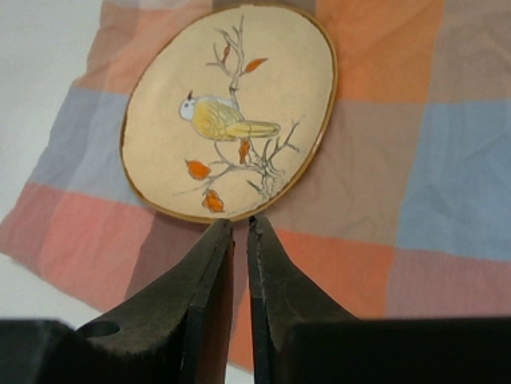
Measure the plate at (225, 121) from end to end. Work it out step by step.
True size ≈ 19.0 cm
Endpoints: (185, 218), (270, 5)
Size in the image = √((270 − 185)² + (218 − 5)²) = 229 px
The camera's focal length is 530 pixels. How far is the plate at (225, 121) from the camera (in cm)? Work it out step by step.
Distance = focal length × true size / size in the image = 530 × 19.0 / 229 = 44.0 cm
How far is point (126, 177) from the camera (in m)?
0.443
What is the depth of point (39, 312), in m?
0.465
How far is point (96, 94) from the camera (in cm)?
51.2
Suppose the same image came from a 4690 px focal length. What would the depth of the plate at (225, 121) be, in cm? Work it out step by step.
Distance = focal length × true size / size in the image = 4690 × 19.0 / 229 = 389.1 cm
